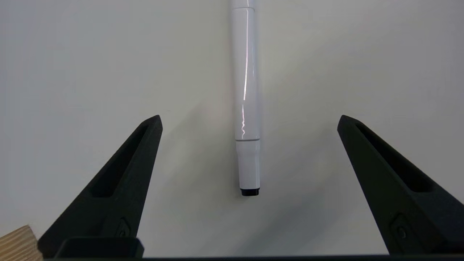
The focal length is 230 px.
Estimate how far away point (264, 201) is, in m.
0.166
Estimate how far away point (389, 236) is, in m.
0.082
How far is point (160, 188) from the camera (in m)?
0.174
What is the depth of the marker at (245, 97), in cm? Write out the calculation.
Real span ≈ 1.7 cm
Edges: (234, 98), (259, 97)
Span in pixels = sqrt((259 - 234)^2 + (98 - 97)^2) = 25 px
Distance from the camera = focal length * real span / span in pixels = 230 * 1.7 / 25 = 15.6 cm
